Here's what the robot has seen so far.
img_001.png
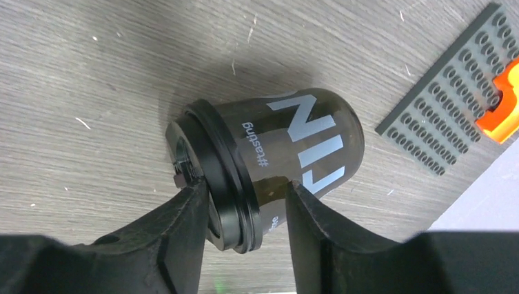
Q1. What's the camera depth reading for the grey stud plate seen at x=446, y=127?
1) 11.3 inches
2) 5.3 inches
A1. 1

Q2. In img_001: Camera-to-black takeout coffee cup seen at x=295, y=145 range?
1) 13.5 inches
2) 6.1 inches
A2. 2

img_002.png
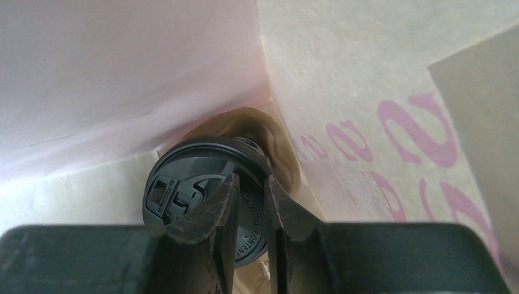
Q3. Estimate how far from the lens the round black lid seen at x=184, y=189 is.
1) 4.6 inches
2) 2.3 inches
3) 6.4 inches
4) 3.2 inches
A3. 3

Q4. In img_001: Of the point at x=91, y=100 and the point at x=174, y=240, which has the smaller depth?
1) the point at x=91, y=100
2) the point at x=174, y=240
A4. 2

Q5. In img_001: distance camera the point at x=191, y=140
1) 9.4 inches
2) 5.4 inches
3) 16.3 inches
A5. 2

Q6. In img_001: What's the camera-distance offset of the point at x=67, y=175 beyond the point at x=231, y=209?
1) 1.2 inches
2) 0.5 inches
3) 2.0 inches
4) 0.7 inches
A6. 3

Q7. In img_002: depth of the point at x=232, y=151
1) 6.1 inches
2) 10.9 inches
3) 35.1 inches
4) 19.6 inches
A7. 1

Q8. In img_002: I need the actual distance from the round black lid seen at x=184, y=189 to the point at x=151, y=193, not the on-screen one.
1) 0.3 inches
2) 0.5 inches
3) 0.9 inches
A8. 3

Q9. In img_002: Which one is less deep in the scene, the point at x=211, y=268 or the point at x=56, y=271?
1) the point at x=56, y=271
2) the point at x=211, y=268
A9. 1

